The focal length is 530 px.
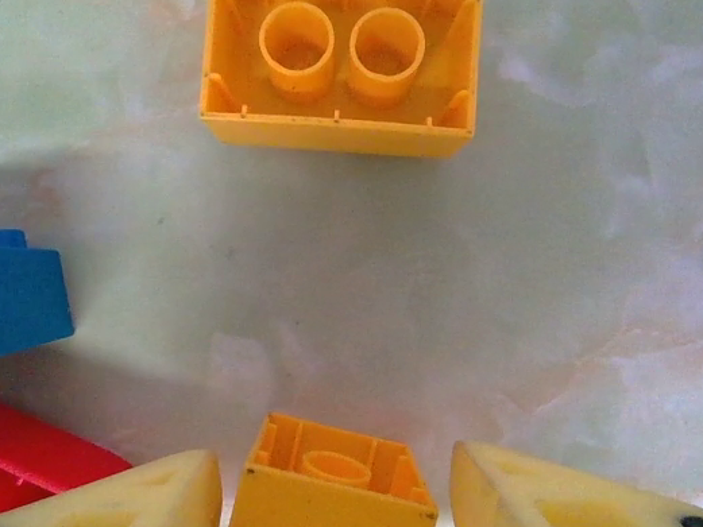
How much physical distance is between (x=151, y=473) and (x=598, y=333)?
93 mm

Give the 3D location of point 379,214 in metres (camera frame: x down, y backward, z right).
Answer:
(-0.010, -0.114, 0.006)

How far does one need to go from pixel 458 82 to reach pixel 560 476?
0.070m

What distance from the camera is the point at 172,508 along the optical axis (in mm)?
68

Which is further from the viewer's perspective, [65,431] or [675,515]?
[65,431]

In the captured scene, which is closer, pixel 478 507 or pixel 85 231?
pixel 478 507

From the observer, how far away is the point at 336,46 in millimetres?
105

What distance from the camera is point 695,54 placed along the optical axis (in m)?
0.117

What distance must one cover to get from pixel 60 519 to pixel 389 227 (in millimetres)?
78

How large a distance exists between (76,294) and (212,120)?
0.169ft

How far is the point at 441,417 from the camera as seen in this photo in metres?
0.114

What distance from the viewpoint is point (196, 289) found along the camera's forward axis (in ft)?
0.368

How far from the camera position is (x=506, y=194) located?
0.115 m

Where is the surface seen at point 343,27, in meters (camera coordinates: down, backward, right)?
(-0.047, -0.105, -0.002)

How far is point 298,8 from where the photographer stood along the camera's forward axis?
92 mm

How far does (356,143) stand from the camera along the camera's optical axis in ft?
0.340

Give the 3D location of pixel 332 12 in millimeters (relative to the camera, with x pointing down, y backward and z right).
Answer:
(-51, -105, -4)

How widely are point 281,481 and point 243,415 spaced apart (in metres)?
0.037

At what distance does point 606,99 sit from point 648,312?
4.7cm

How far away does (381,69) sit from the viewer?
10.8cm
